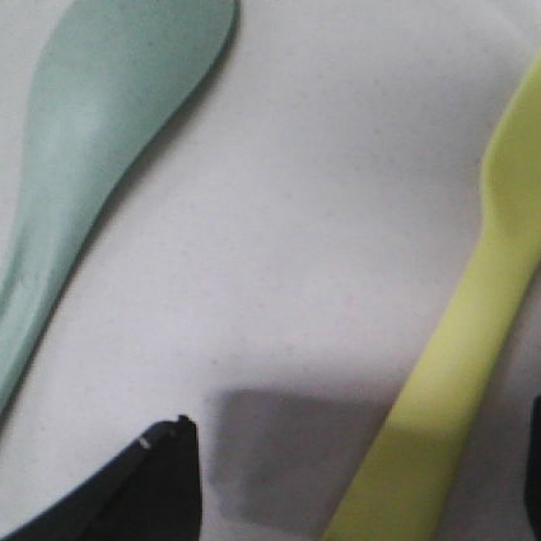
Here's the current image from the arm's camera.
Query: In the left-right direction, how far is the grey-green spoon near (120, 64) from the fingers? Answer in a sentence.
Result: I'd say 50 millimeters left.
Query: What is the remaining forward travel for the fingers to reach the grey-green spoon near (120, 64)? Tell me briefly.
Result: Around 39 millimeters forward.
